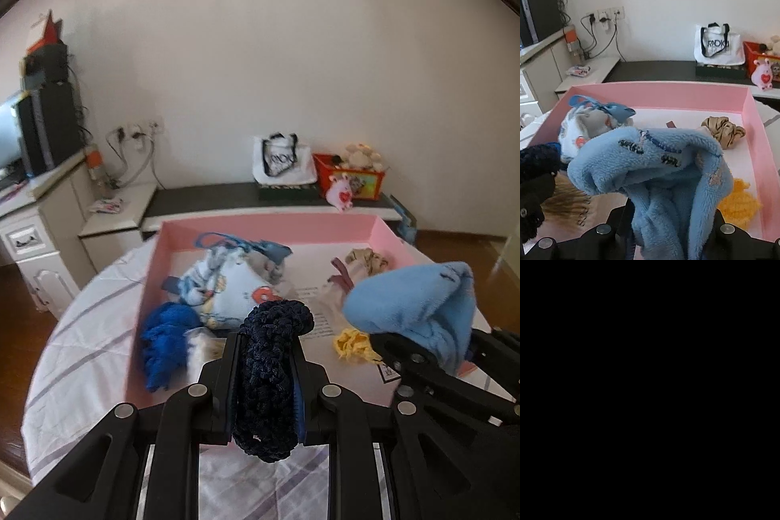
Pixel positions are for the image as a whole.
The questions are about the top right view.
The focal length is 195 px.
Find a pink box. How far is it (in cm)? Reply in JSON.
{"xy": [764, 158], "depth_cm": 19.7}
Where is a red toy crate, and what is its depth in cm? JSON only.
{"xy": [773, 65], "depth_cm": 92.5}
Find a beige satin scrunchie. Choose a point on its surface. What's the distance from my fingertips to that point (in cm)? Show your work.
Where the fingertips would meet: pixel (665, 197), depth ≈ 12.9 cm
Beige satin scrunchie: pixel (724, 128), depth ≈ 23.1 cm
Forward = object depth − fingertip depth = 23.1 − 12.9 = 10.2 cm
Right of the fingertips ≈ 7.4 cm
Down from the fingertips ≈ -5.6 cm
Total distance = √(forward² + right² + down²) = √(10.2² + 7.4² + (-5.6)²) = 13.8 cm
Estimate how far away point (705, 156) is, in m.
0.077
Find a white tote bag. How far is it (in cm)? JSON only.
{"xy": [717, 46], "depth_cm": 97.9}
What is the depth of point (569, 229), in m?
0.158
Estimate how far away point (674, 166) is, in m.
0.074
